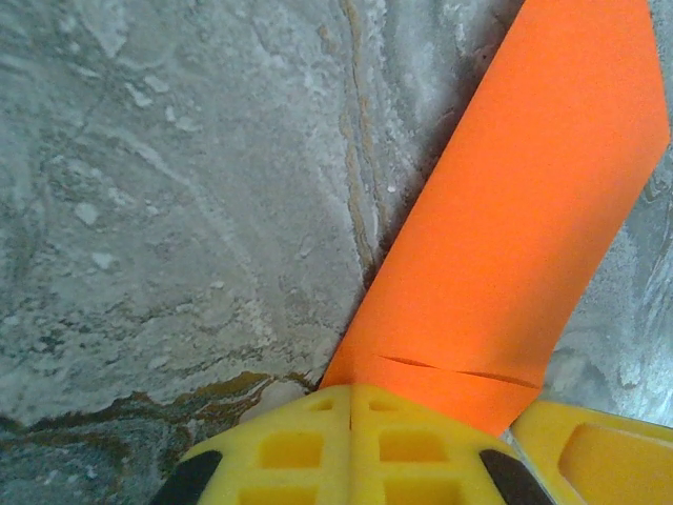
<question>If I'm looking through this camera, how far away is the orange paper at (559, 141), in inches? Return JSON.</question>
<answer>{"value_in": 4.3}</answer>
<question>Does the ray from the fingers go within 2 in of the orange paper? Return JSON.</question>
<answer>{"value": false}</answer>
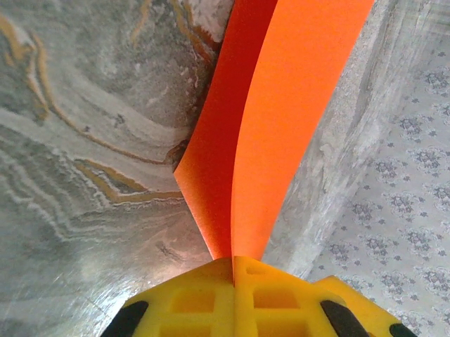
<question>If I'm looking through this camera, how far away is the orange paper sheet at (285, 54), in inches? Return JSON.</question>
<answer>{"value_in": 3.4}</answer>
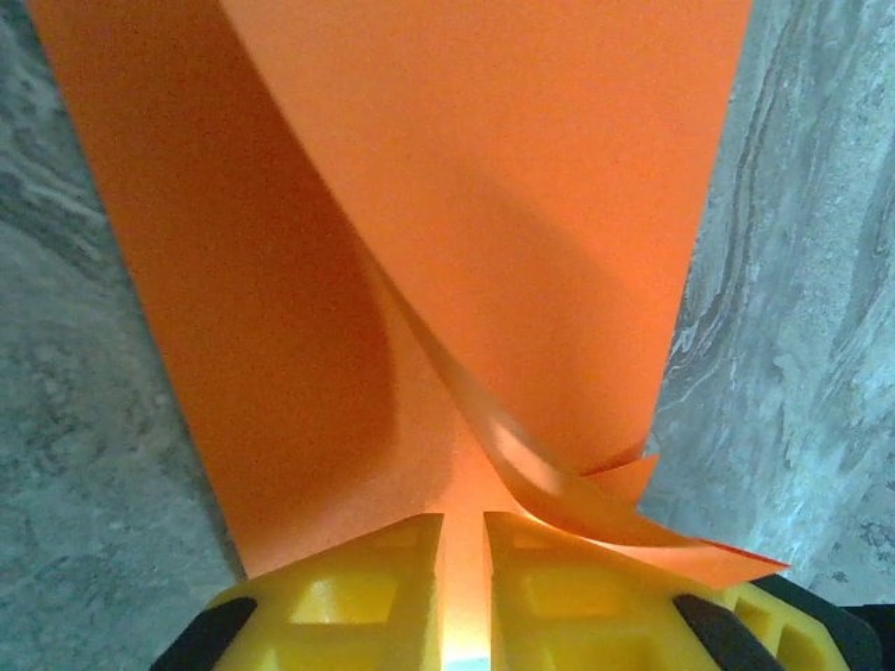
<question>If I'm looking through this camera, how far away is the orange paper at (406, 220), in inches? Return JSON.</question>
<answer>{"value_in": 2.8}</answer>
